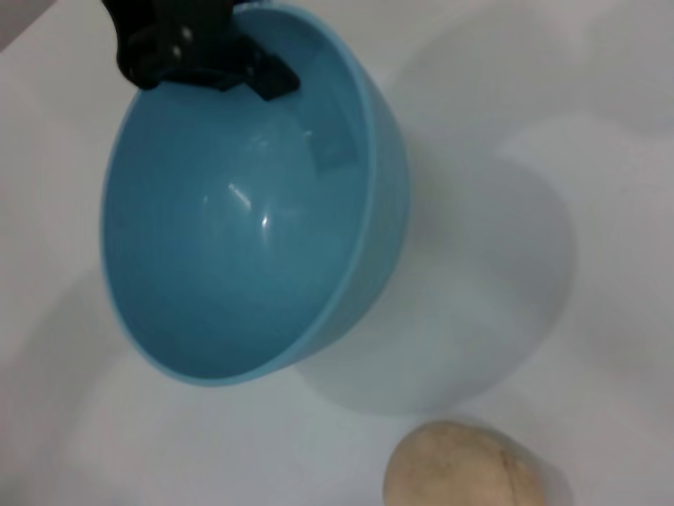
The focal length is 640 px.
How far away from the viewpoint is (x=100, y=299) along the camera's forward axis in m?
0.43
